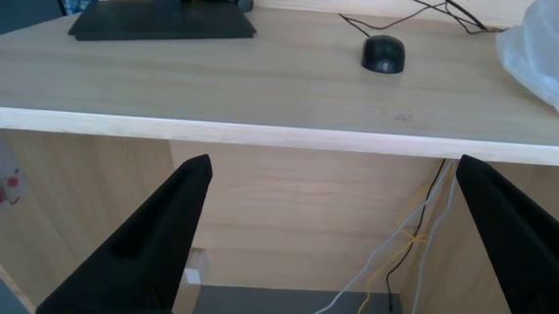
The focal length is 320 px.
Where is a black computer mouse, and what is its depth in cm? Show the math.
Location: (384, 48)
Opposite edges: (363, 54), (404, 54)
Size in the image = 404 − 363 = 41 px
True size ≈ 4.8 cm
Depth = focal length × true size / size in the image = 320 × 4.8 / 41 = 37.5 cm
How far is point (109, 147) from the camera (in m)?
0.54
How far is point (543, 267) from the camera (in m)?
0.08
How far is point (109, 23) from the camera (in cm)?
40.9
